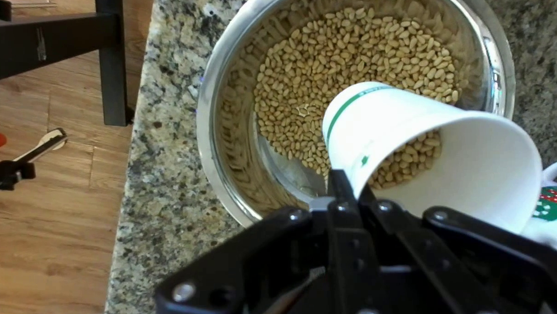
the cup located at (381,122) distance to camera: 15.2 cm.
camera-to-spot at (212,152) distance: 25.9 cm.
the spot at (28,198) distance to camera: 129.8 cm.
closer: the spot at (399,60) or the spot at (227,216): The spot at (399,60).
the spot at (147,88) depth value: 30.4 cm.
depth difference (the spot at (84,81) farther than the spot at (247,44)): 88.1 cm.
